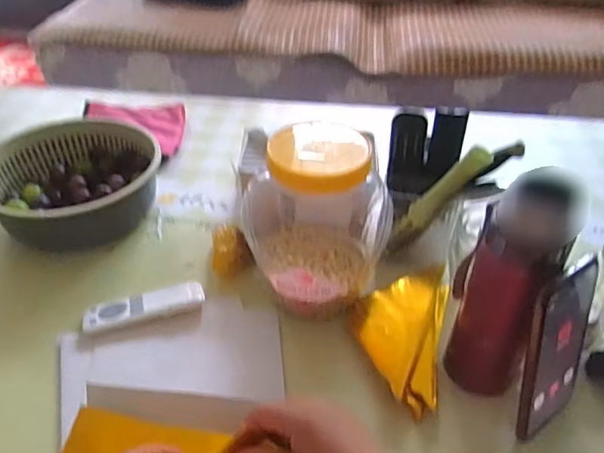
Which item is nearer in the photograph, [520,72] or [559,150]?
[559,150]

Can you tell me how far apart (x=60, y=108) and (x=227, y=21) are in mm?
651

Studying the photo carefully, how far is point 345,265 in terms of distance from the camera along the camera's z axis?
21.85 inches

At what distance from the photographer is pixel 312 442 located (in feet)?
1.239

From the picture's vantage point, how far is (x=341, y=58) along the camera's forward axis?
1327mm

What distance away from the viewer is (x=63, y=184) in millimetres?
711

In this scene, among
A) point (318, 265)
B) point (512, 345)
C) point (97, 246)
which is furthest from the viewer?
point (97, 246)

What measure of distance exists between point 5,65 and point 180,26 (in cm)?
143.0

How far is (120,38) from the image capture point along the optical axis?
137.6cm

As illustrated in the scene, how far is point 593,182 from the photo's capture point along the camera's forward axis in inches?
32.47

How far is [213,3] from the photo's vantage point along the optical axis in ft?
5.041

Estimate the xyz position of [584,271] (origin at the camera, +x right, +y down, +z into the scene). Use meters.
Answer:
(0.220, 0.035, 0.405)

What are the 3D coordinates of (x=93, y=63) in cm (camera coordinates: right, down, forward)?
(-56.2, -43.7, 140.1)

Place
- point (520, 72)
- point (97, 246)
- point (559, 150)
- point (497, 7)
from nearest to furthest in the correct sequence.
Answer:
point (97, 246) < point (559, 150) < point (520, 72) < point (497, 7)

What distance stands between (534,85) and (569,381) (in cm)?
106.2

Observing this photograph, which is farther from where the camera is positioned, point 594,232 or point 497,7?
point 497,7

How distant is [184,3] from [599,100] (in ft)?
3.847

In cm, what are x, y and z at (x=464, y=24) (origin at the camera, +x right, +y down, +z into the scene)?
(47.2, -58.5, 153.6)

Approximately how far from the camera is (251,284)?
0.589 meters

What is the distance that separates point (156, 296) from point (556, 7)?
5.187 feet

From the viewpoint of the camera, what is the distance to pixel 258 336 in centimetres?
54.0

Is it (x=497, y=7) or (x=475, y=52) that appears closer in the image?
(x=475, y=52)

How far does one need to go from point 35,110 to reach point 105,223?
15.13 inches
